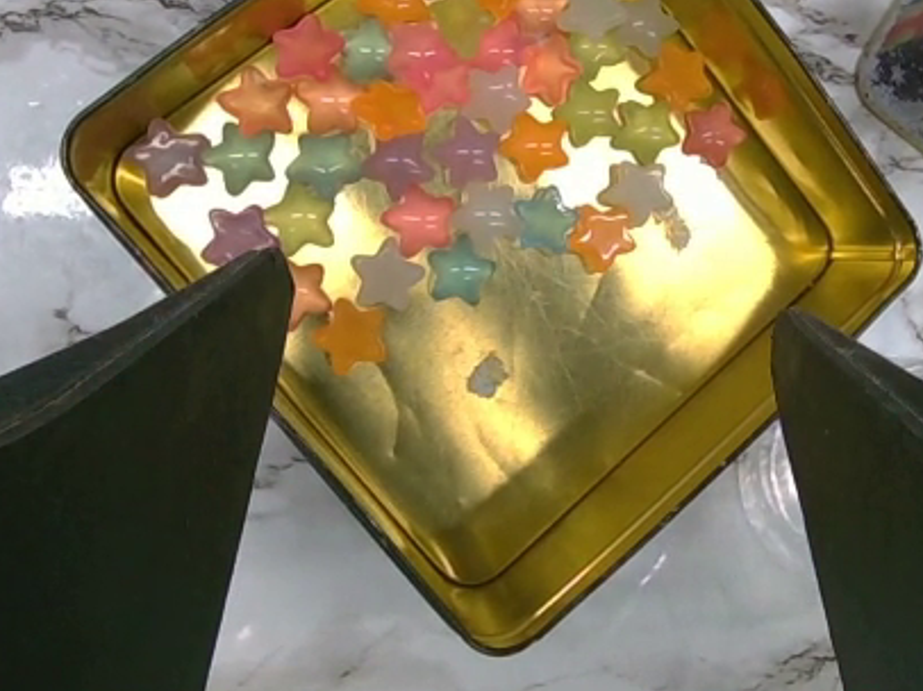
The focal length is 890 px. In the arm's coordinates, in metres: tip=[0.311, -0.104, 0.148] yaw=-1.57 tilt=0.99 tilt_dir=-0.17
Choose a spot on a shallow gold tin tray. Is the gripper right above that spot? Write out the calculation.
Shallow gold tin tray: at (510, 496)
Spot straight below the gripper: (430, 321)
Offset right in the image: about 0.026 m
Offset up in the image: about -0.054 m
Image right, in the arm's axes = (cos(yaw), sin(yaw)) = (cos(-1.57), sin(-1.57)) = (0.001, -1.000)
Image up, in the arm's axes = (-sin(yaw), cos(yaw)) = (1.000, 0.001)
Move = offset right * image right + offset up * image up = 0.026 * (0.001, -1.000) + (-0.054) * (1.000, 0.001) = (-0.054, -0.026) m
Target = tip + move = (0.311, -0.104) + (-0.054, -0.026) = (0.257, -0.130) m
Distance to move = sqrt((-0.054)^2 + (-0.026)^2) = 0.060 m
Lined up (within 0.02 m)? 0.060 >= 0.02, so no
